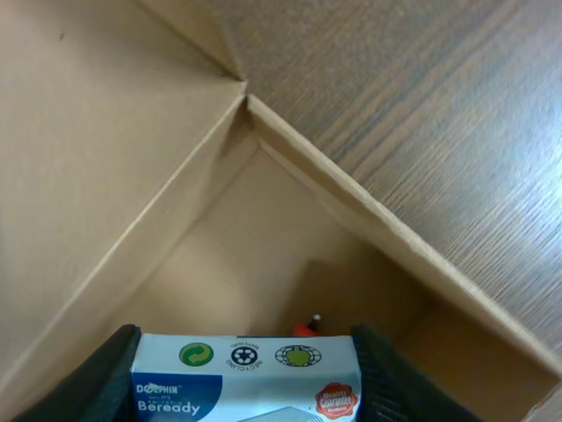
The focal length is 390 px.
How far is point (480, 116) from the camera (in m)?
0.213
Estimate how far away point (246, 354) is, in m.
0.083
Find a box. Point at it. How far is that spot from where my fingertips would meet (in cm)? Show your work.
Where the fingertips would meet: at (246, 344), depth ≈ 9.5 cm
Box: at (208, 379), depth ≈ 7.9 cm
Ahead = object depth − fingertip depth = 7.9 − 9.5 = -1.6 cm
Right of the fingertips ≈ -0.8 cm
Down from the fingertips ≈ 0.1 cm
Straight-line distance = √(ahead² + right² + down²) = √((-1.6)² + (-0.8)² + 0.1²) = 1.8 cm
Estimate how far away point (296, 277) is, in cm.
22.4
